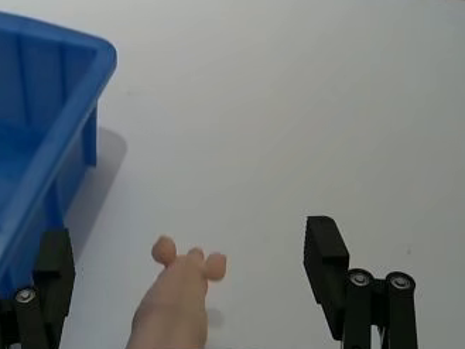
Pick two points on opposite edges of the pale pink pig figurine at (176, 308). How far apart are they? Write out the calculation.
Real size ≈ 2.5 cm
Opposite edges: (143, 299), (207, 317)
Size in pixels = √((207 - 143)² + (317 - 299)²) = 66 px
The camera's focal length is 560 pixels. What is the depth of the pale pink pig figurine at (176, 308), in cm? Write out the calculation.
Distance from the camera = focal length · real size / size in pixels = 560 · 2.5 / 66 = 21.2 cm
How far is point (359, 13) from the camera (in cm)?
45.0
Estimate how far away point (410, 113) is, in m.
0.372
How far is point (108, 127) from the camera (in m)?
0.336
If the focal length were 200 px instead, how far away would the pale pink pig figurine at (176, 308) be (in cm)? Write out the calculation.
Distance from the camera = focal length · real size / size in pixels = 200 · 2.5 / 66 = 7.6 cm
